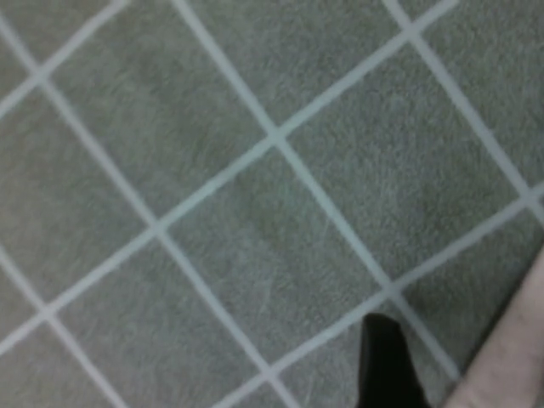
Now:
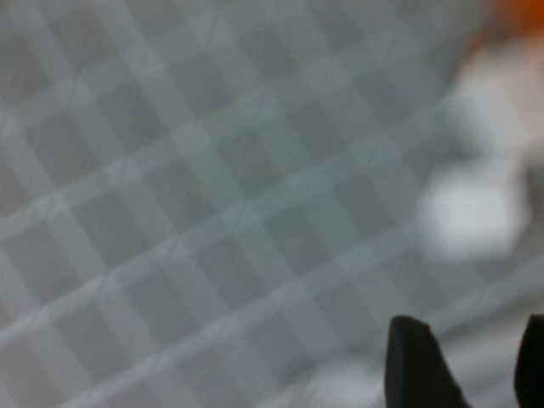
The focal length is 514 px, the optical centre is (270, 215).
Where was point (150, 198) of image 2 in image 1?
[207, 305]
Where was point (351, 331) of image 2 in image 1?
out of view
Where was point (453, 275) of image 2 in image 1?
out of view
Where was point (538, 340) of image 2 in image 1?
on the gripper
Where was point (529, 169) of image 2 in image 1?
out of view
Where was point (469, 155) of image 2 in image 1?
out of view
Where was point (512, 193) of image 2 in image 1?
out of view
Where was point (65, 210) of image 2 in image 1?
[72, 338]
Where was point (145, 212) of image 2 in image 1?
[204, 330]
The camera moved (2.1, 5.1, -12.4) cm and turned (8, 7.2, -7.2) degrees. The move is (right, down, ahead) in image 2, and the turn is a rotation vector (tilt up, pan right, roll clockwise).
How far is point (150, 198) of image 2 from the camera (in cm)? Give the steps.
In image 1: (207, 305)
Lens distortion: small
With the camera's turn undone = (207, 305) rotated by (-8, -7.2, 7.2) degrees = (120, 371)
Parallax in y = 371 - 198 = 173 px
Pixels from centre = 371 - 215 = 156 px
Depth = (focal length * move down - pixels from centre * move ahead) / parallax = (514 * 5.1 - 156 * (-12.4)) / 173 = (2621.4 - (-1934.4)) / 173 = 4555.8 / 173 = 26.3 cm
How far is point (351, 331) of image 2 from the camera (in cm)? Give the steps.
In image 1: out of view, so can't triangulate
Depth: about 26.5 cm
